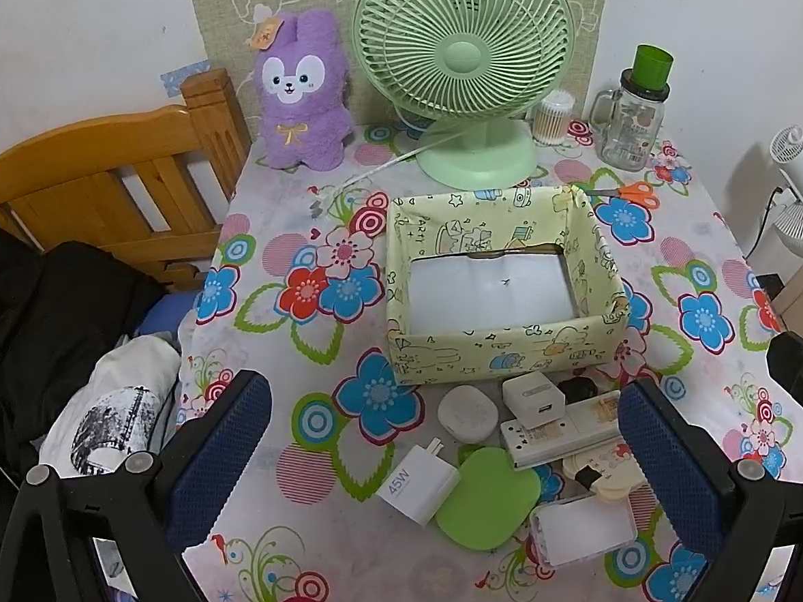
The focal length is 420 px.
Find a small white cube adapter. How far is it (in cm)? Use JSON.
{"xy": [532, 397], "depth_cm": 33.4}
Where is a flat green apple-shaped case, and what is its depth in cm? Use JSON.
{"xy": [487, 497], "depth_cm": 30.8}
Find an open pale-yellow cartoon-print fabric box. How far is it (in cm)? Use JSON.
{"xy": [506, 358], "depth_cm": 33.9}
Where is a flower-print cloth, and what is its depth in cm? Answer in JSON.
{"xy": [275, 215], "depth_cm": 52.1}
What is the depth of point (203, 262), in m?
0.807
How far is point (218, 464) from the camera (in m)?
0.078
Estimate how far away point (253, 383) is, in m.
0.100
